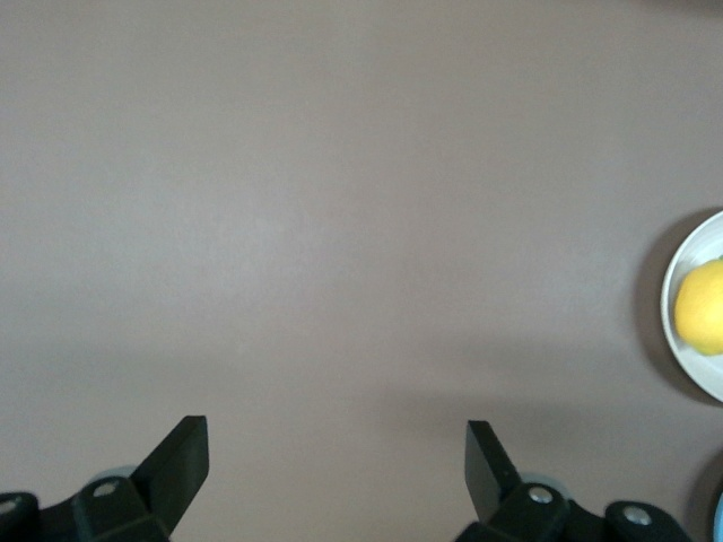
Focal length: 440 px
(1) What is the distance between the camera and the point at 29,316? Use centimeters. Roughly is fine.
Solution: 44 centimeters, roughly.
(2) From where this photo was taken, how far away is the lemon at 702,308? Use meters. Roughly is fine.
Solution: It's about 0.37 meters away.
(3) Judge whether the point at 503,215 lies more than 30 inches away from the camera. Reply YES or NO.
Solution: NO
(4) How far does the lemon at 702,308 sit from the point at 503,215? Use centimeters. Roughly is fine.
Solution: approx 19 centimeters
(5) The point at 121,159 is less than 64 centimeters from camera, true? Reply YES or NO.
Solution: YES
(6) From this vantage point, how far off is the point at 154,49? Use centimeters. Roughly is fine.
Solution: Around 45 centimeters.
